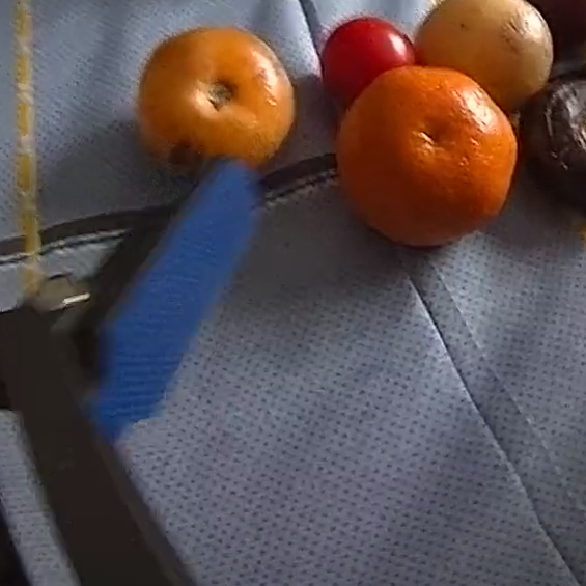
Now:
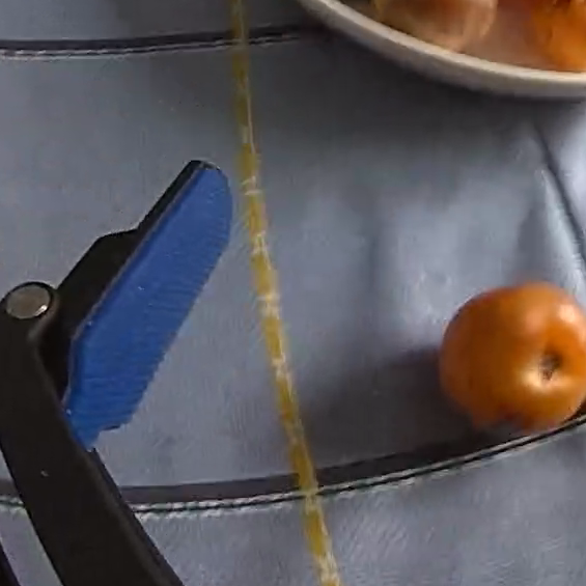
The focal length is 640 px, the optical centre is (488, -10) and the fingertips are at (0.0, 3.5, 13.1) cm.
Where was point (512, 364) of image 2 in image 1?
[180, 90]
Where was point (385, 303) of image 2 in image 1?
[120, 82]
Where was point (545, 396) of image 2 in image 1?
[219, 124]
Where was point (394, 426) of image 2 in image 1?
[112, 187]
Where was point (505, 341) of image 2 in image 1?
[175, 70]
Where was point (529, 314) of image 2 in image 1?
[201, 46]
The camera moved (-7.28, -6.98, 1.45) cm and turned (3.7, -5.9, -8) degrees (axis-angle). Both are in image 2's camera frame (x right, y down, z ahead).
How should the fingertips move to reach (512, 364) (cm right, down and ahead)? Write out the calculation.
Match in image 1: (180, 90)
Lens distortion: too large to triangulate
Estimated depth ~ 14.2 cm
Right of the camera ~ 0.6 cm
Down from the camera ~ 9.5 cm
From the fingertips = (right, down, depth) - fingertips = (0.6, 9.5, 14.2) - (0.0, 3.5, 13.1) = (0.6, 6.0, 1.1) cm
Between the fingers? no
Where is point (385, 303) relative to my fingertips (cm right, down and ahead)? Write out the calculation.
Match in image 1: (120, 82)
Lens distortion: too large to triangulate
Estimated depth ~ 17.6 cm
Right of the camera ~ -3.1 cm
Down from the camera ~ 9.5 cm
From the fingertips = (right, down, depth) - fingertips = (-3.1, 9.5, 17.6) - (0.0, 3.5, 13.1) = (-3.1, 6.0, 4.5) cm
Between the fingers? no
